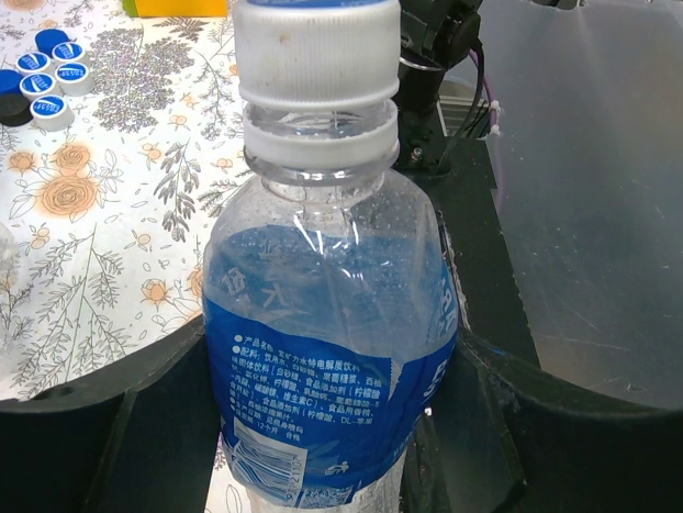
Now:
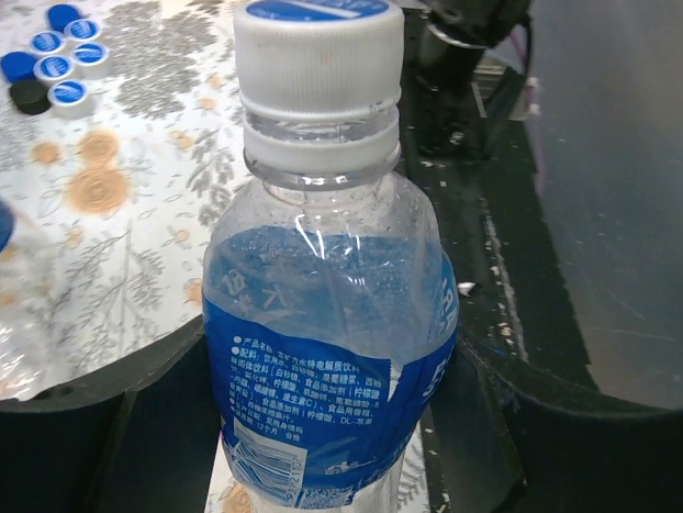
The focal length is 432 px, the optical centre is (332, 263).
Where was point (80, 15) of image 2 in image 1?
[67, 39]
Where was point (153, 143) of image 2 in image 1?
[125, 154]
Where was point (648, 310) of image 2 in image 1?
[602, 320]
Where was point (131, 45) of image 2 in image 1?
[113, 66]
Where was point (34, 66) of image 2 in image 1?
[20, 82]
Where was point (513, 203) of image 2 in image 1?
[470, 216]
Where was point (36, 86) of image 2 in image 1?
[19, 100]
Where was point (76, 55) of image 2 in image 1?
[59, 73]
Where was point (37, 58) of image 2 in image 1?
[23, 75]
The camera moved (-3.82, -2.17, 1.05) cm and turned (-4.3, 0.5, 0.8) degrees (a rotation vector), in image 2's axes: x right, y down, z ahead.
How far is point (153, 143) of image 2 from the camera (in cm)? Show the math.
Match in image 1: (125, 154)
Lens distortion: small
With the camera's turn undone = (125, 154) rotated by (4.3, -0.5, -0.8) degrees = (114, 121)
Disparity in x = 114 - 153 = -39 px
Pixels from centre = 114 - 332 = -218 px
Depth = (focal length * move right - pixels from centre * move ahead) / disparity = (432 * (-3.82) - (-218) * 1.05) / (-39) = (-1650.24 - (-228.9)) / (-39) = -1421.34 / (-39) = 36.4 cm
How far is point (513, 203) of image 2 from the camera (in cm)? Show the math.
Match in image 1: (470, 216)
Lens distortion: small
With the camera's turn undone = (470, 216) rotated by (4.3, -0.5, -0.8) degrees = (466, 181)
Disparity in x = 466 - 513 = -47 px
Pixels from centre = 466 - 332 = 134 px
Depth = (focal length * move right - pixels from centre * move ahead) / disparity = (432 * (-3.82) - 134 * 1.05) / (-47) = (-1650.24 - 140.7) / (-47) = -1790.94 / (-47) = 38.1 cm
